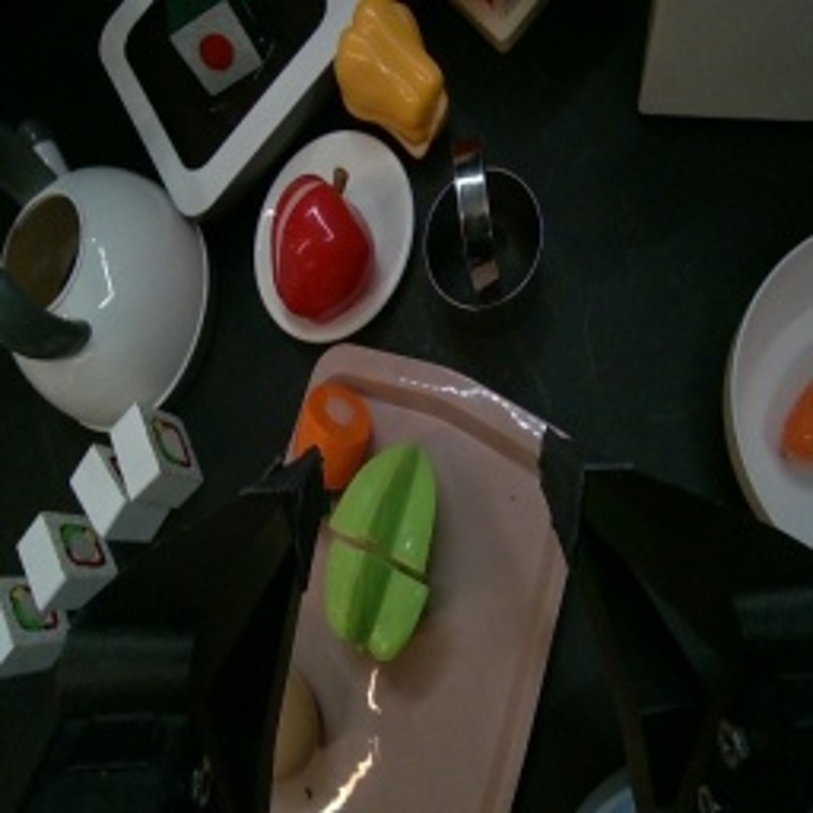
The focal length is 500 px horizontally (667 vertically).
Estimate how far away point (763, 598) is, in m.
0.07
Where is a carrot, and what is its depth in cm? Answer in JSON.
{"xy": [335, 420], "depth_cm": 25.8}
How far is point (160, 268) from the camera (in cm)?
29.2
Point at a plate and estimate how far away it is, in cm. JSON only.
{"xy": [379, 188], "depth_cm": 30.0}
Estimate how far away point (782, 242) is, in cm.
24.4
